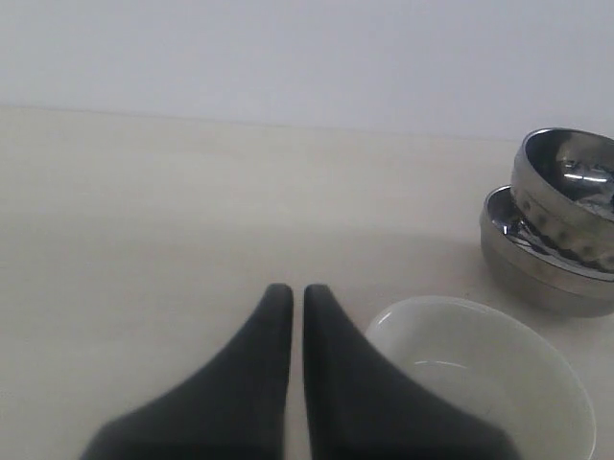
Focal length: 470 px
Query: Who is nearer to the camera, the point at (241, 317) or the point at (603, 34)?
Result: The point at (241, 317)
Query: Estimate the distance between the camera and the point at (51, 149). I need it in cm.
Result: Approximately 56.4 centimeters
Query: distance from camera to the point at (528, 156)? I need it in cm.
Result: Approximately 40.6 centimeters
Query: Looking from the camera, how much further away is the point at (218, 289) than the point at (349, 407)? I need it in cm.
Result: Approximately 32.5 centimeters
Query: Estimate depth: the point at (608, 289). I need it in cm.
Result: Approximately 34.5 centimeters
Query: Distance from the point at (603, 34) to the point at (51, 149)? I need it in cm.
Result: Approximately 70.6 centimeters
